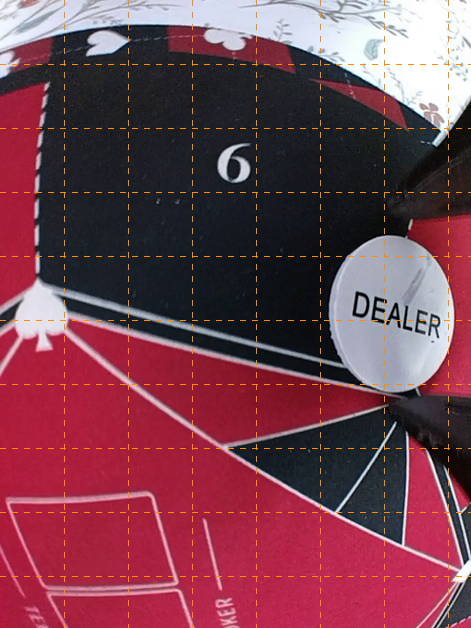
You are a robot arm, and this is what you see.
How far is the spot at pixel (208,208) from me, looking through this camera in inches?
3.4
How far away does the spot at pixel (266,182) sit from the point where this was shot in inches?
3.5
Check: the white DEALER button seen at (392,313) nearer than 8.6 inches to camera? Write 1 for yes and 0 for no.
1
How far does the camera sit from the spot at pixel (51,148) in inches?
3.1
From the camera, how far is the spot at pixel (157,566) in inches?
3.0
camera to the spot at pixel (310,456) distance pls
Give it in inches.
3.4
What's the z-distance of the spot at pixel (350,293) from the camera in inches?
3.4
